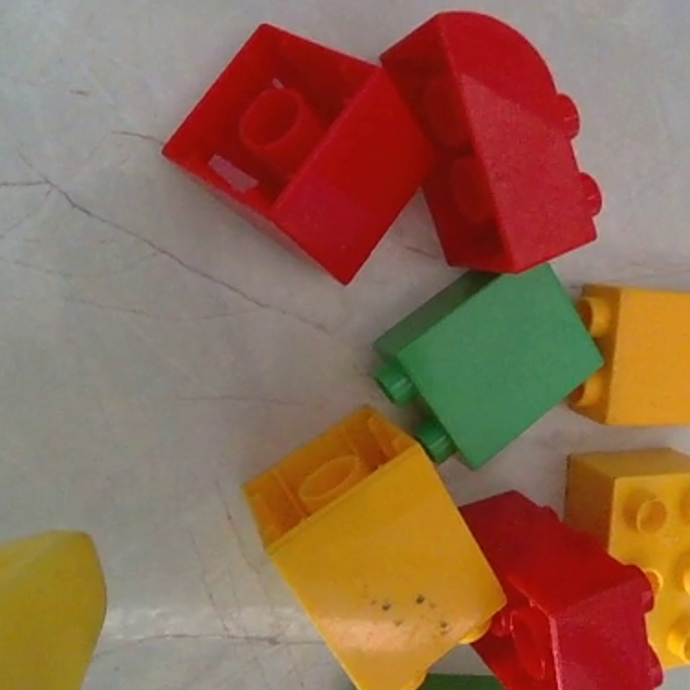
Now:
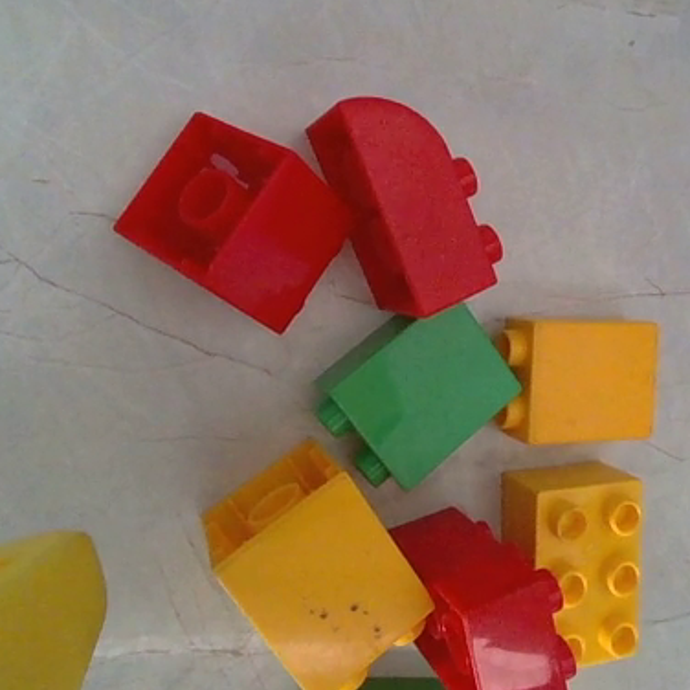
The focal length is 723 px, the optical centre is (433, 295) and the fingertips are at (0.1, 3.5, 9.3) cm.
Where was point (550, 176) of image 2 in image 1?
[639, 130]
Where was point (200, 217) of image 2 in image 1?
[266, 142]
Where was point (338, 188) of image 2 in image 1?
[418, 121]
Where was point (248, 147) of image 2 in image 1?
[326, 64]
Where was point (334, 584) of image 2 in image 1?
[399, 573]
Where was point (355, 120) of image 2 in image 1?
[453, 37]
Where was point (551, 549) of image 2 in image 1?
[626, 542]
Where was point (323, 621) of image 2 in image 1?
[385, 613]
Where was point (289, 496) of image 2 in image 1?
[346, 470]
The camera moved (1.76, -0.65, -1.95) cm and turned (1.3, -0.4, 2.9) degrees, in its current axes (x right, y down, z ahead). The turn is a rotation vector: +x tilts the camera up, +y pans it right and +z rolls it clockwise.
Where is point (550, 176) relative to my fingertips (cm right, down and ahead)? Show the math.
Same point in image 1: (639, 130)
Lens distortion: small
Without the rotation = (639, 130) rotated by (-1.3, 0.4, -2.9) degrees = (635, 137)
Disparity in x = 635 - 550 = 85 px
Pixels from centre = 635 - 433 = 202 px
Depth = (focal length * move right - pixels from centre * move ahead) / disparity = (723 * 1.76 - 202 * (-1.95)) / 85 = (1272.48 - (-393.9)) / 85 = 1666.38 / 85 = 19.6 cm
Right of the camera = (x - centre x) * depth / focal length = (550 - 433) * 19.6 / 723 = 3.2 cm
Down from the camera = (y - centre y) * depth / focal length = (176 - 295) * 19.6 / 723 = -3.2 cm
From the fingertips = (right, down, depth) - fingertips = (3.2, -3.2, 19.6) - (0.1, 3.5, 9.3) = (3.1, -6.7, 10.3) cm
If I closed now, would that point be between the fingertips? no
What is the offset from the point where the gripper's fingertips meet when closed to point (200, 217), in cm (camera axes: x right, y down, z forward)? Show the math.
Same point in image 1: (266, 142)
Lens distortion: small
Without the rotation = (266, 142) rotated by (-1.3, 0.4, -2.9) degrees = (265, 168)
Disparity in x = 265 - 200 = 65 px
Pixels from centre = 265 - 433 = -168 px
Depth = (focal length * move right - pixels from centre * move ahead) / disparity = (723 * 1.76 - (-168) * (-1.95)) / 65 = (1272.48 - 327.6) / 65 = 944.88 / 65 = 14.5 cm
Right of the camera = (x - centre x) * depth / focal length = (200 - 433) * 14.5 / 723 = -4.7 cm
Down from the camera = (y - centre y) * depth / focal length = (217 - 295) * 14.5 / 723 = -1.6 cm
From the fingertips = (right, down, depth) - fingertips = (-4.7, -1.6, 14.5) - (0.1, 3.5, 9.3) = (-4.8, -5.1, 5.2) cm
If I closed now, would that point be between the fingertips? no
